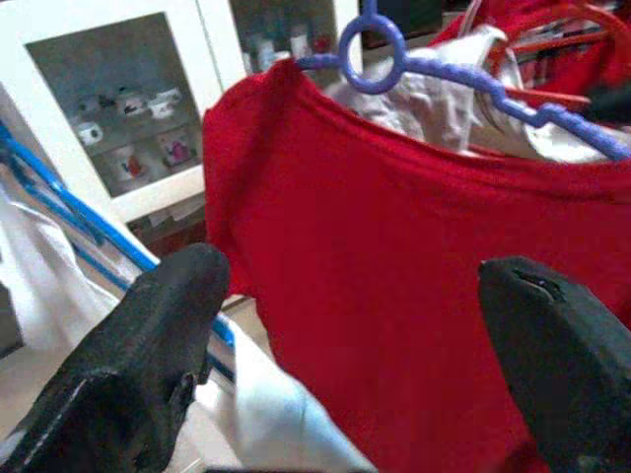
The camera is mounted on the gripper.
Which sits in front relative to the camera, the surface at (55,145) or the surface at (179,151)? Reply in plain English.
The surface at (55,145) sits closer.
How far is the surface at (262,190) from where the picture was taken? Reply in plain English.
About 13.0 in.
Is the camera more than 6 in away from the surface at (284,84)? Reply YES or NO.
YES
